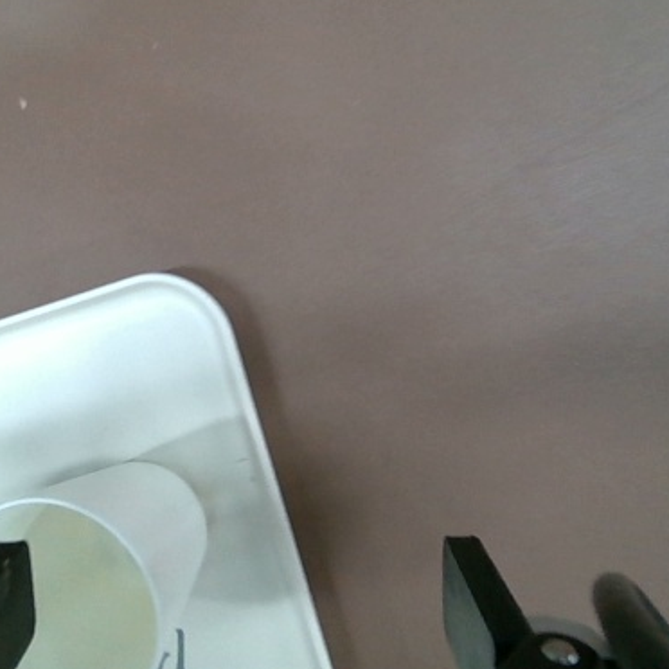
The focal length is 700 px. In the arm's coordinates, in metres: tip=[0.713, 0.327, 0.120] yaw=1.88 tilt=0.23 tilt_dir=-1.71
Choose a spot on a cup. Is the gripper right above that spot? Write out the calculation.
Cup: pixel (137, 536)
Where the gripper would land: (316, 438)
Offset right in the picture ≈ -0.044 m
Offset up in the picture ≈ -0.015 m
Picture right, in the arm's axes = (cos(yaw), sin(yaw)) = (cos(1.88), sin(1.88)) = (-0.304, 0.953)
Picture up, in the arm's axes = (-sin(yaw), cos(yaw)) = (-0.953, -0.304)
Move = offset right · picture right + offset up · picture up = -0.044 · (-0.304, 0.953) + (-0.015) · (-0.953, -0.304) = (0.028, -0.037) m
New position = tip + move = (0.713, 0.327) + (0.028, -0.037) = (0.741, 0.290) m
Distance to move = √(0.028² + (-0.037)²) = 0.046 m
Lined up (within 0.02 m)? 0.046 ≥ 0.02, so no
